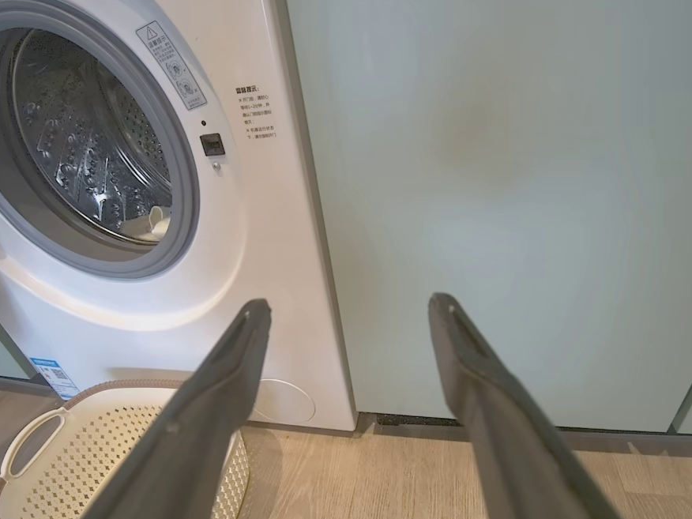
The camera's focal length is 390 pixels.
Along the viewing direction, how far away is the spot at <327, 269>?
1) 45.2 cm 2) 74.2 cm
1
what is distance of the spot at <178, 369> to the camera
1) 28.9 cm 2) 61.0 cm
2
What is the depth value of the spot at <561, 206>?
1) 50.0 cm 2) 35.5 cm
2
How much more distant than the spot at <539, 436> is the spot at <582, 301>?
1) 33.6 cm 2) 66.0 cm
1
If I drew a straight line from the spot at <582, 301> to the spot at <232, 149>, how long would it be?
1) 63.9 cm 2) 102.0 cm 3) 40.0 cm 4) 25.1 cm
3
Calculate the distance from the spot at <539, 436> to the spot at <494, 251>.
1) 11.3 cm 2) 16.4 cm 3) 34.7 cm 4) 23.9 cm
3
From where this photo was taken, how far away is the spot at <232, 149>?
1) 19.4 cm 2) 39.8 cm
2
